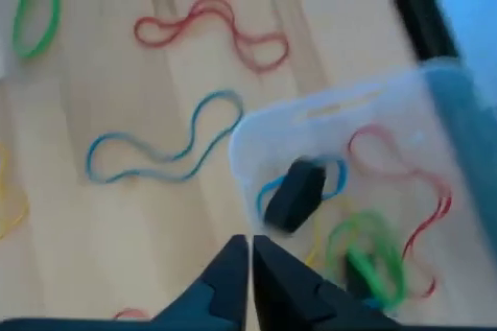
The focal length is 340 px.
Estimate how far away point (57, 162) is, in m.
0.27
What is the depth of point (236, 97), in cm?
26.5
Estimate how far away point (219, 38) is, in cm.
27.3
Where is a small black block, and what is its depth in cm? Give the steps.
Pixel: (294, 202)
Edge pixels: (279, 229), (316, 165)
Size in the image = sqrt((316 - 279)^2 + (229 - 165)^2) = 74 px
Real size: about 4.9 cm
Depth = focal length * real size / size in the image = 340 * 4.9 / 74 = 22.5 cm
